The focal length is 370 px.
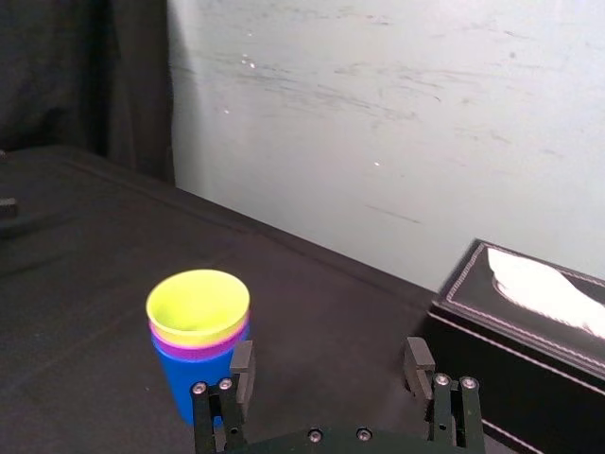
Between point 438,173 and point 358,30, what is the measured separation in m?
0.278

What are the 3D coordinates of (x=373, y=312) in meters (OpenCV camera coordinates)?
(0.072, 0.085, 0.397)

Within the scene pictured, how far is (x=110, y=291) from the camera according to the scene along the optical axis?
397 mm

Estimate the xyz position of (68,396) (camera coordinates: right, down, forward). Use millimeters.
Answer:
(-184, 127, 286)

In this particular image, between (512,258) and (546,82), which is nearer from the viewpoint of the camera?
(512,258)

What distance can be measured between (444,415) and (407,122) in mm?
569

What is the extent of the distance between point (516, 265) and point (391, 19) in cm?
47.6

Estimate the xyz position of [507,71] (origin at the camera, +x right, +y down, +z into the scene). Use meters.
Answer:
(0.285, -0.229, 0.523)

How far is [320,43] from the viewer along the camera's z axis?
67.7 cm

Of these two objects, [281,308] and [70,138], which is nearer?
[281,308]

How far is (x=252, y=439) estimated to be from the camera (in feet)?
0.879

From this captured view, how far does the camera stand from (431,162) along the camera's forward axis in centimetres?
63.3

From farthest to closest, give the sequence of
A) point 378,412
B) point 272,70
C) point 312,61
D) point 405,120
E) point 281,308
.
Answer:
point 272,70 > point 312,61 > point 405,120 > point 281,308 > point 378,412

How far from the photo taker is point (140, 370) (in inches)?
12.31

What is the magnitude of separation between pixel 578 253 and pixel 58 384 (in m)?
0.663

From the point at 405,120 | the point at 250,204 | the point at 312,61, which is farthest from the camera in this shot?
the point at 250,204

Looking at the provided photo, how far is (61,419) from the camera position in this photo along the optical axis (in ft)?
0.888

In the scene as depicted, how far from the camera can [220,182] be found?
982 millimetres

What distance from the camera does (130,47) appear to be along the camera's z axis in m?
0.782

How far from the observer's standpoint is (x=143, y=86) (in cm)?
82.2

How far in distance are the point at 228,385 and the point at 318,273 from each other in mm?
304

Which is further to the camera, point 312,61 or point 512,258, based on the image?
point 312,61

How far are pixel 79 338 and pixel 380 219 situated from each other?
1.786ft
